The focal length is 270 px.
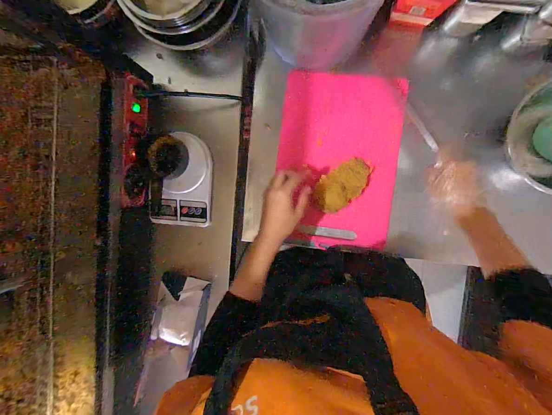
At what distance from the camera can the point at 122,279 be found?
48.9 cm

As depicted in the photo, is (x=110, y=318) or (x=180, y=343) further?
(x=180, y=343)

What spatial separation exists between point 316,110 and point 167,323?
0.531m

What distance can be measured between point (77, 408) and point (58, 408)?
2.8cm

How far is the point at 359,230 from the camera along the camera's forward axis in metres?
0.577

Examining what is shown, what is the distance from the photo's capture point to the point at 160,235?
53.2 cm

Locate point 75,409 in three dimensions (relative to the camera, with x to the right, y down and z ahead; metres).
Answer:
(-0.352, 0.355, 0.480)

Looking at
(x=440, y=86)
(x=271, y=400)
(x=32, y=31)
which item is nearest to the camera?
(x=271, y=400)

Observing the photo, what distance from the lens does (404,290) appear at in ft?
1.741

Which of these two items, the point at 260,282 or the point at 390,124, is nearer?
the point at 260,282

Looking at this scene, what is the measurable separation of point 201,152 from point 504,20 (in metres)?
0.640

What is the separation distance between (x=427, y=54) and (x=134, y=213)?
2.319 feet

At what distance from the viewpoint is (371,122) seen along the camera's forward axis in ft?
1.878

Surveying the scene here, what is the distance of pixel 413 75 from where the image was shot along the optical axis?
0.644 meters

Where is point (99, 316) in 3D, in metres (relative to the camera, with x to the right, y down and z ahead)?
(-0.298, 0.183, 0.460)

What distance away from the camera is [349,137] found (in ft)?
1.915

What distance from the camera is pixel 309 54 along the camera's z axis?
0.527 m

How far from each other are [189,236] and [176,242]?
0.092 ft

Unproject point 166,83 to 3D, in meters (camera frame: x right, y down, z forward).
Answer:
(-0.228, -0.259, 0.568)

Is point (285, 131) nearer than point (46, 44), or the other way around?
point (46, 44)

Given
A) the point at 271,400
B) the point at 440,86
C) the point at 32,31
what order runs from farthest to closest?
the point at 440,86 → the point at 32,31 → the point at 271,400

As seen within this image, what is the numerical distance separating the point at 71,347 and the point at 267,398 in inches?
15.93

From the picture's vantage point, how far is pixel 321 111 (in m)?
0.580
